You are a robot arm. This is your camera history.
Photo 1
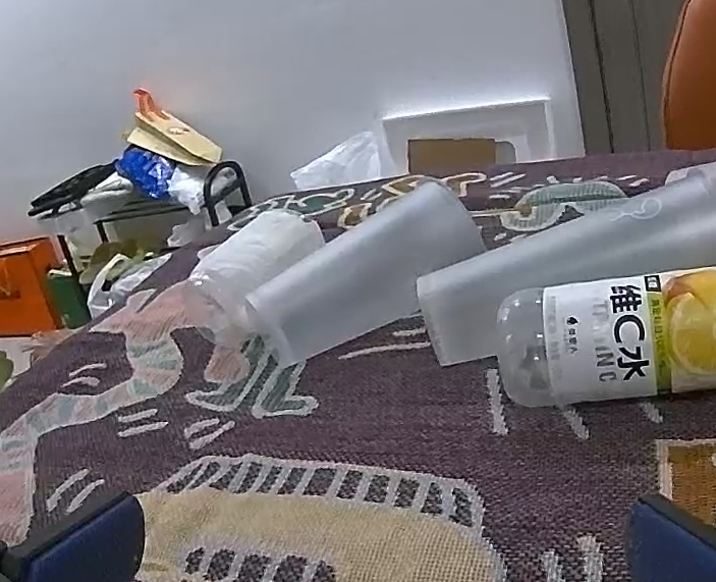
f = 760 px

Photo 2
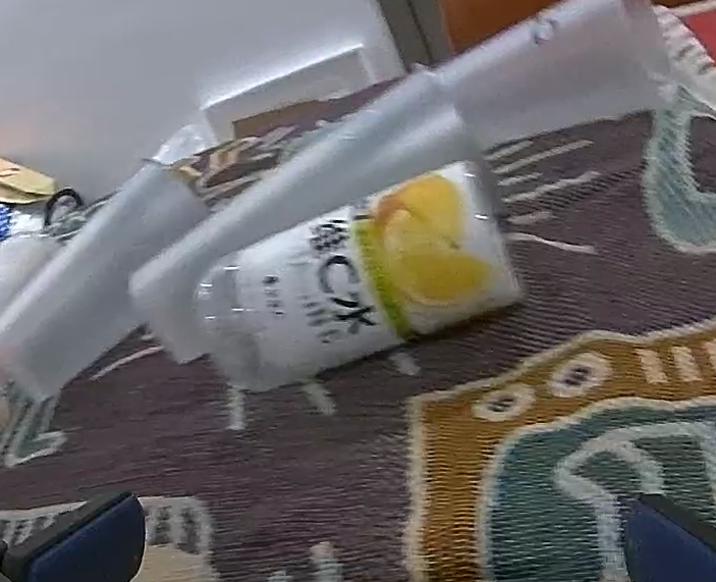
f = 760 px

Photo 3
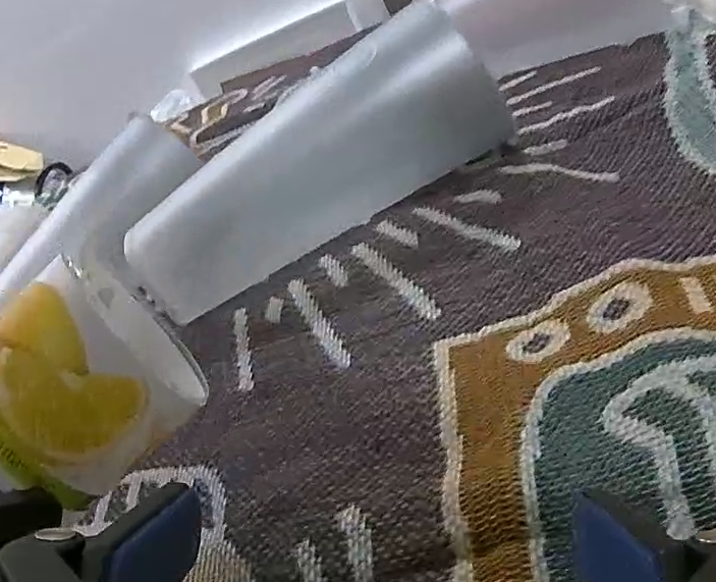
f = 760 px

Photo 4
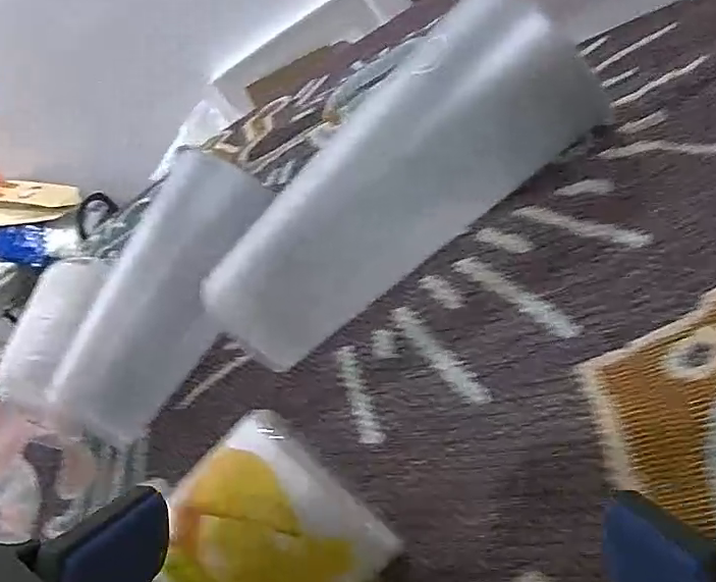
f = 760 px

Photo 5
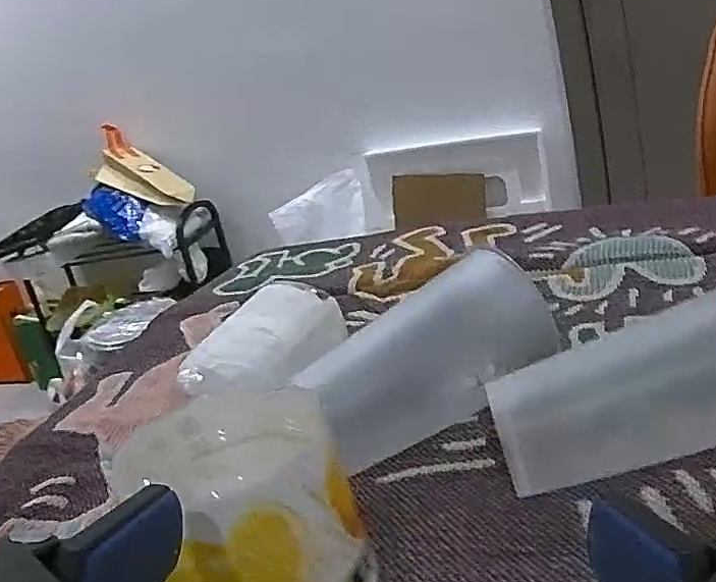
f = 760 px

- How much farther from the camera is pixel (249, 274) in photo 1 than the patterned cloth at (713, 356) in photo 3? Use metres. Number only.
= 0.315
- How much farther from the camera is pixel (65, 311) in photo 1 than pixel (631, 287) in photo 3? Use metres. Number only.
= 2.233
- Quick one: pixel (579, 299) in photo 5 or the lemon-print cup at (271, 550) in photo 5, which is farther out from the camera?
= pixel (579, 299) in photo 5
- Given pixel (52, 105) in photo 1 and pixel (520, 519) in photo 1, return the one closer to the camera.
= pixel (520, 519) in photo 1
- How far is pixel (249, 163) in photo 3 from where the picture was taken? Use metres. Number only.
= 0.344
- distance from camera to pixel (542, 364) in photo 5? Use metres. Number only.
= 0.335
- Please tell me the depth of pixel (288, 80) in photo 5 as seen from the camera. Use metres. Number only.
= 1.923
